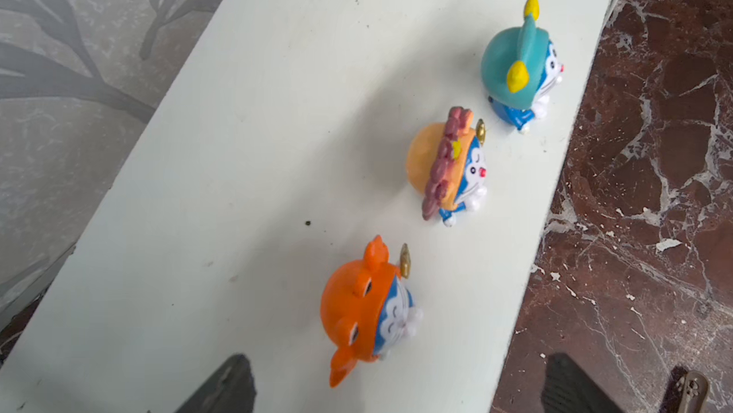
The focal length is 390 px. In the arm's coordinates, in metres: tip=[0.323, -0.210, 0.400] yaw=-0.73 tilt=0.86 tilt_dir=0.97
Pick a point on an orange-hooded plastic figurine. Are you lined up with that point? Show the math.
Orange-hooded plastic figurine: pixel (369, 311)
Where the gripper would land if lowered straight down: (419, 358)
Error right in the picture ≈ -0.010 m
Error up in the picture ≈ 0.015 m
Picture right, in the arm's axes = (cos(yaw), sin(yaw)) = (cos(-0.73), sin(-0.73)) = (0.745, -0.667)
Picture up, in the arm's axes = (-sin(yaw), cos(yaw)) = (0.667, 0.745)
Move = error right × picture right + error up × picture up = -0.010 × (0.745, -0.667) + 0.015 × (0.667, 0.745) = (0.003, 0.018) m
Target = tip + move = (0.323, -0.210) + (0.003, 0.018) = (0.326, -0.192) m
Length of the move = √(0.003² + 0.018²) = 0.018 m
Lined up (within 0.02 m)? 0.018 < 0.02, so yes
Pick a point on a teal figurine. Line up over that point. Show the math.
Teal figurine: pixel (522, 66)
Where the gripper would land if lowered straight down: (419, 358)
Error right in the picture ≈ 0.041 m
Error up in the picture ≈ 0.084 m
Picture right, in the arm's axes = (cos(yaw), sin(yaw)) = (cos(-0.73), sin(-0.73)) = (0.745, -0.667)
Picture up, in the arm's axes = (-sin(yaw), cos(yaw)) = (0.667, 0.745)
Move = error right × picture right + error up × picture up = 0.041 × (0.745, -0.667) + 0.084 × (0.667, 0.745) = (0.087, 0.035) m
Target = tip + move = (0.323, -0.210) + (0.087, 0.035) = (0.410, -0.175) m
Length of the move = √(0.087² + 0.035²) = 0.094 m
Lined up already (within 0.02 m)? 0.094 ≥ 0.02, so no
